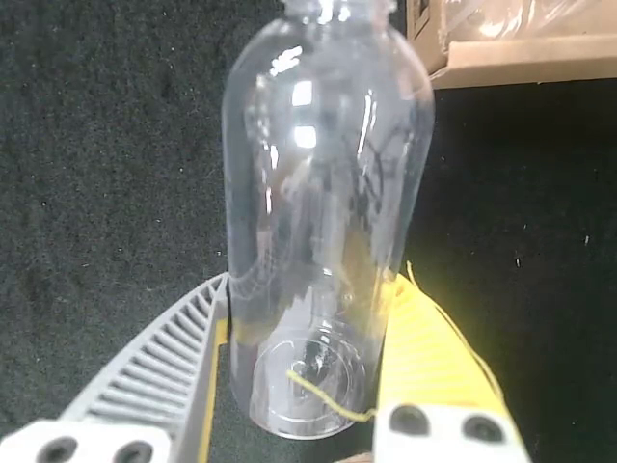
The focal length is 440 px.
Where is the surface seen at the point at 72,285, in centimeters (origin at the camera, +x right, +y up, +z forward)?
(-10.4, -2.7, 20.4)

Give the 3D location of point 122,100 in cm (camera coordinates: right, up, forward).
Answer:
(-7.7, 5.6, 19.5)

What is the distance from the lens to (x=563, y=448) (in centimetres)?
19.6

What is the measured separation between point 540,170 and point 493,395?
0.426 ft

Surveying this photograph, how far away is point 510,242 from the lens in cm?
18.8

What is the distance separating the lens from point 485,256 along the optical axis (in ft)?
0.622

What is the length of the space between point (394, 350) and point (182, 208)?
12.6cm

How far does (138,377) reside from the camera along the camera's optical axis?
89mm

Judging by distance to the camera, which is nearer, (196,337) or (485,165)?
(196,337)

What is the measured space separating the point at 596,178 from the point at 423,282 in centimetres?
8.3

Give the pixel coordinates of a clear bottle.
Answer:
[323, 192]

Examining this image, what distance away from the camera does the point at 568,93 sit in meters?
0.181

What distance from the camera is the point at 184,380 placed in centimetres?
9.1

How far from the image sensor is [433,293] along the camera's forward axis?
193mm

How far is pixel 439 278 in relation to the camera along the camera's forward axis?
7.56 inches

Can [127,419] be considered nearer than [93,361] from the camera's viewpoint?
Yes

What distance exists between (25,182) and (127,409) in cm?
16.0
